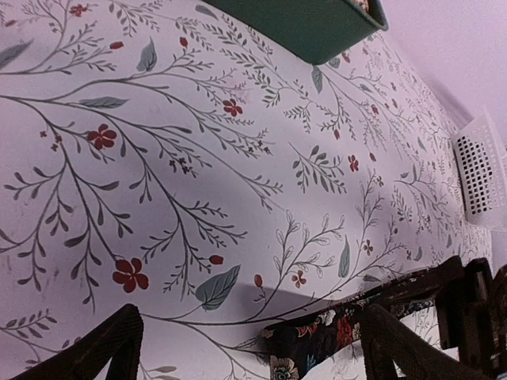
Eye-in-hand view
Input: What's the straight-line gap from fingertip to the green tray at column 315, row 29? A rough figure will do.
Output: 0.22 m.
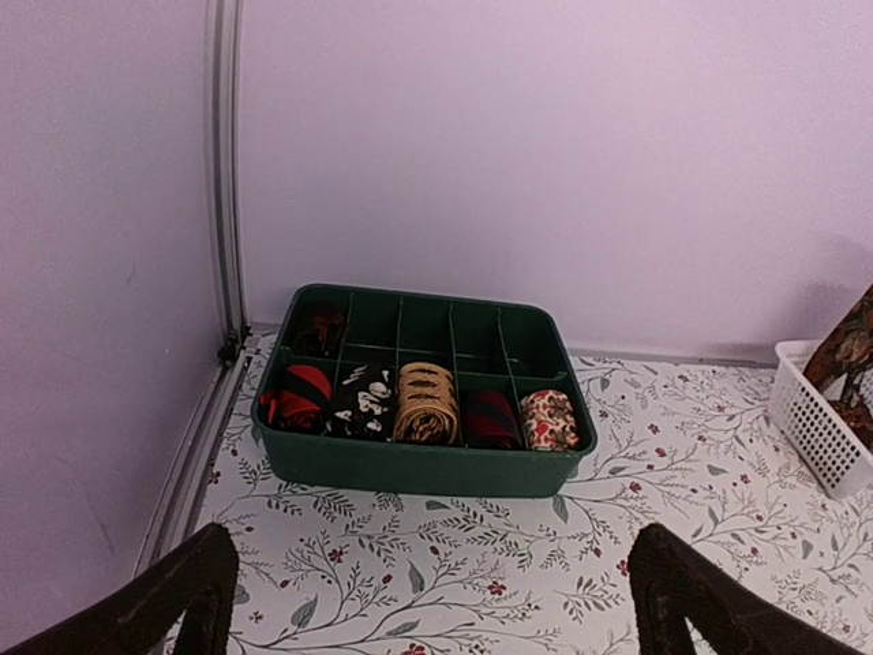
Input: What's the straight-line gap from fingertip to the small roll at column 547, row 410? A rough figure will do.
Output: 0.34 m.
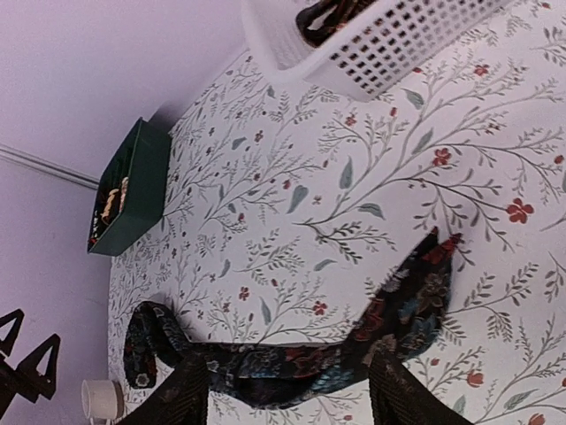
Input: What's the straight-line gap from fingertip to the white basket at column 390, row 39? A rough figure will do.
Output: 0.23 m.
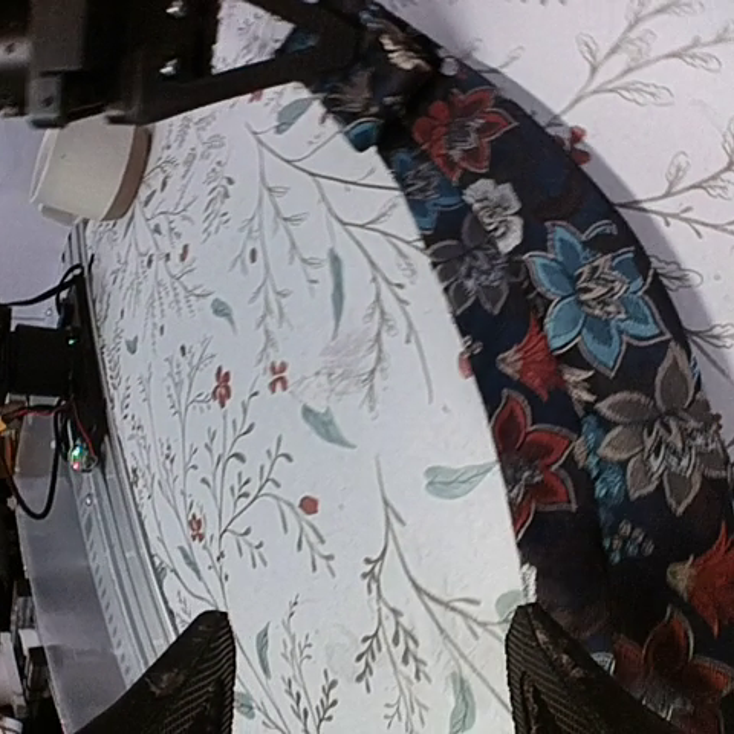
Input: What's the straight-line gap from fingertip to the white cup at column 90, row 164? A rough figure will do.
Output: 0.38 m.
